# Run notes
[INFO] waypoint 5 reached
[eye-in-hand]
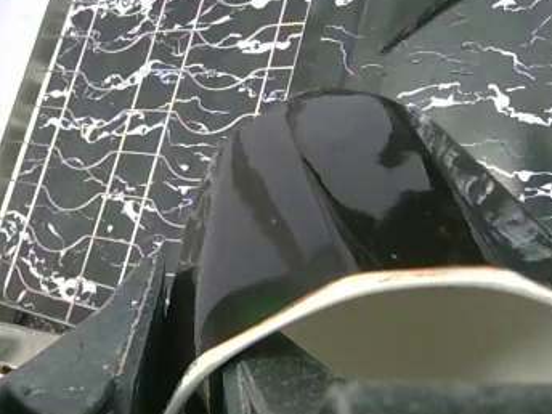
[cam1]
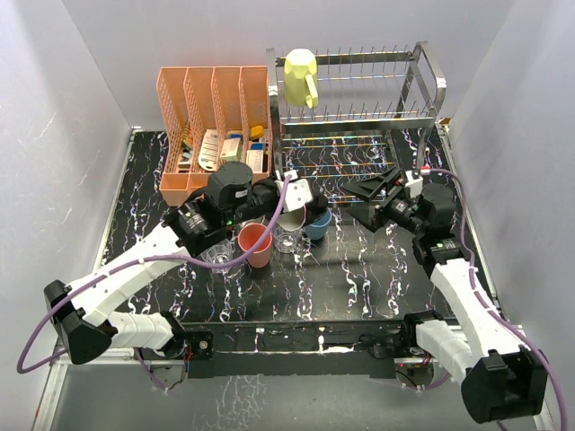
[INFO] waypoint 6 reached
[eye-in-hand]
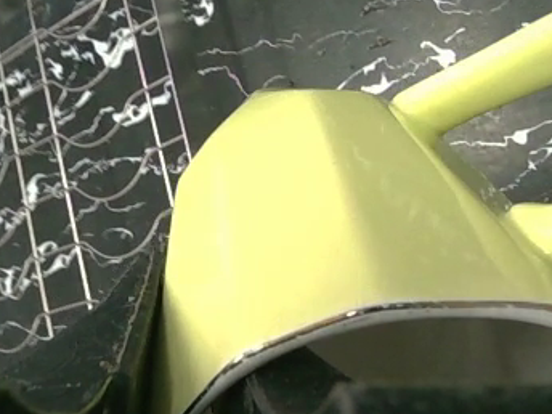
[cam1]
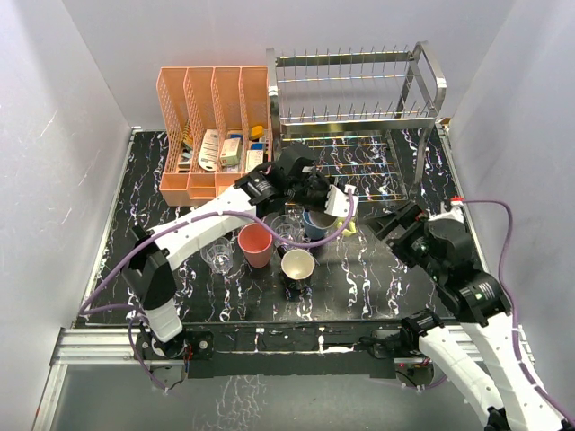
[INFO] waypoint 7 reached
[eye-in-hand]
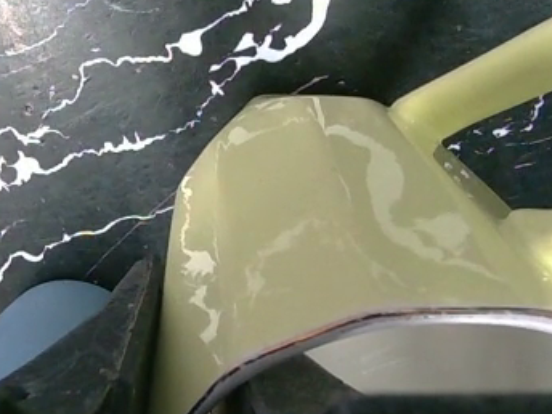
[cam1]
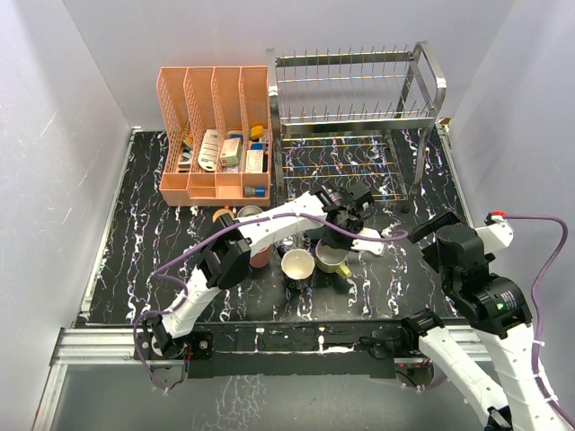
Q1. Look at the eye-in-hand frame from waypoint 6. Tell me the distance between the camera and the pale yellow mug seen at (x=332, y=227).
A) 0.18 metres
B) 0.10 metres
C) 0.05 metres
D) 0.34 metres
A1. B

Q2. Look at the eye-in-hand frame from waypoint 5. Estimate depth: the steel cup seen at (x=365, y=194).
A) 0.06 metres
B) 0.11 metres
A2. B

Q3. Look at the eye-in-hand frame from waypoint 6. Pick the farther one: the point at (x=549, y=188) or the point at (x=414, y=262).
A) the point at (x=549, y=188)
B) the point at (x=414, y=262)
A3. A

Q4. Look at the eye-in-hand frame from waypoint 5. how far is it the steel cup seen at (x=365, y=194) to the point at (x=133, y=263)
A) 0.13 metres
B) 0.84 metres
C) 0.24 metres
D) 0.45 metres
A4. D

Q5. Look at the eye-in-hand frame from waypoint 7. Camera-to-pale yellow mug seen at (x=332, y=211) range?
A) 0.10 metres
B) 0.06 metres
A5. A

